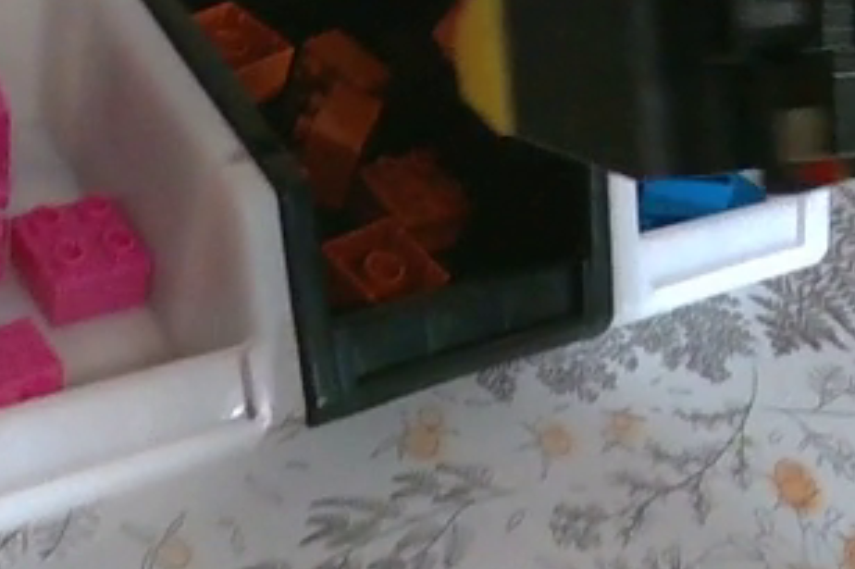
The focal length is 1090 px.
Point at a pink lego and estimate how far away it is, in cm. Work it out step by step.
Position in the image: (81, 259)
Edges: (20, 273), (142, 244)
Apparent size = sqrt((142 - 20)**2 + (273 - 244)**2) = 125 px
True size ~ 3.7 cm
Depth = focal length * true size / apparent size = 1090 * 3.7 / 125 = 32.3 cm
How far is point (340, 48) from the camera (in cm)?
41.1
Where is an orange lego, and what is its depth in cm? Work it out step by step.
Position in the image: (406, 184)
Edges: (384, 159), (459, 234)
Apparent size = sqrt((459 - 384)**2 + (234 - 159)**2) = 106 px
True size ~ 3.8 cm
Depth = focal length * true size / apparent size = 1090 * 3.8 / 106 = 39.1 cm
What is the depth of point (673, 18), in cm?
20.1
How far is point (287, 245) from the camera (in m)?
0.29
